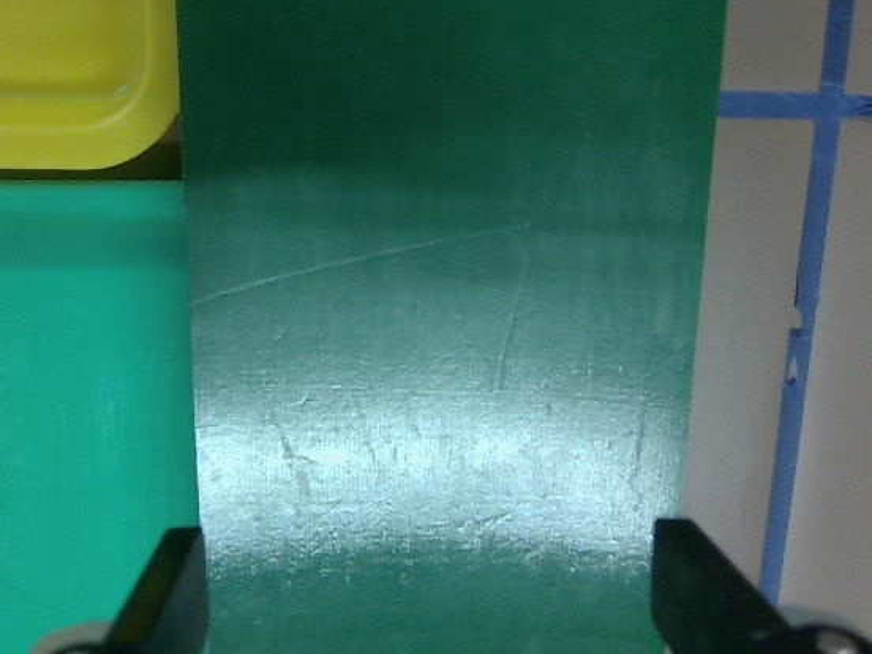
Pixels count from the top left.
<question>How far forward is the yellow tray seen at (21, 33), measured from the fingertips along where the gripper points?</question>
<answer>11.4 cm</answer>
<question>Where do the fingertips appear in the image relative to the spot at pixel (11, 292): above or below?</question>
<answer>below</answer>
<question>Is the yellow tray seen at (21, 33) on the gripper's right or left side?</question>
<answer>left</answer>
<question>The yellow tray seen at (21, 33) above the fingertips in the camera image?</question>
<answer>yes</answer>
